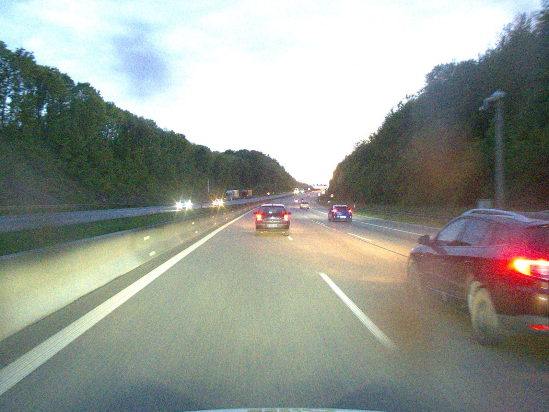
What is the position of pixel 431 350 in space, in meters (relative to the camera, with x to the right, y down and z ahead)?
(1.64, 1.44, 5.84)

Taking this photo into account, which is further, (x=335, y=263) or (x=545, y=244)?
(x=335, y=263)

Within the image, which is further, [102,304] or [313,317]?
[102,304]

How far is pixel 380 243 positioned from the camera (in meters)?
21.8

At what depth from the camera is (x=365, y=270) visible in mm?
12870

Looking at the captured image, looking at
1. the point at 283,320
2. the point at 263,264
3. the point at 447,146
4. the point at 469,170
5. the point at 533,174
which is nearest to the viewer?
the point at 283,320

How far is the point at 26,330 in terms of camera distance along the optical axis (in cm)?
635

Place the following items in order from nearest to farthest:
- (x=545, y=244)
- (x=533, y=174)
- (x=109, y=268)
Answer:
(x=545, y=244) → (x=109, y=268) → (x=533, y=174)

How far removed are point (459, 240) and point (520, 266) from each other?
1522 millimetres

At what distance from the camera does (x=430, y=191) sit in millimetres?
75934

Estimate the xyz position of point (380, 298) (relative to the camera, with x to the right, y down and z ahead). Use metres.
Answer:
(1.72, 1.44, 9.07)

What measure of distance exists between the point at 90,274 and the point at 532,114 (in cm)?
5176

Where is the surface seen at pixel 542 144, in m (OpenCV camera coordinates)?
(18.94, -4.12, 39.49)

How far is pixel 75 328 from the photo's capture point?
21.3 feet

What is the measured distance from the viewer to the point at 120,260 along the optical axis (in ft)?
38.2

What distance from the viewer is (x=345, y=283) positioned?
35.0ft

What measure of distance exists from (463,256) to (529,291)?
1.78 metres

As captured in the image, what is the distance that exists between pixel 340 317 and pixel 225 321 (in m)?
1.59

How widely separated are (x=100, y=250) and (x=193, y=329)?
430 cm

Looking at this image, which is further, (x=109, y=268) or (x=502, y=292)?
(x=109, y=268)

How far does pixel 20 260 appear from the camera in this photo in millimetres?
6845

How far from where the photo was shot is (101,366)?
5097 mm

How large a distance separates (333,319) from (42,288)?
3.91 metres
